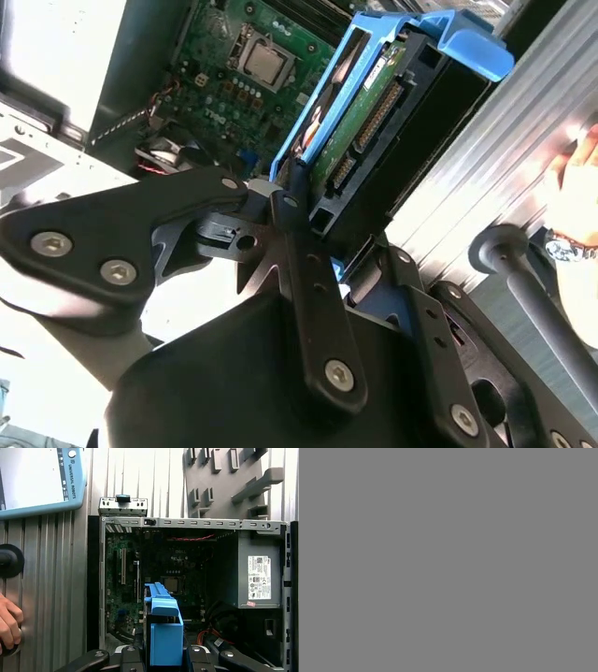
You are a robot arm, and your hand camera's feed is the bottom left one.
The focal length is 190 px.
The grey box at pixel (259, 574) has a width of 13.1 centimetres.
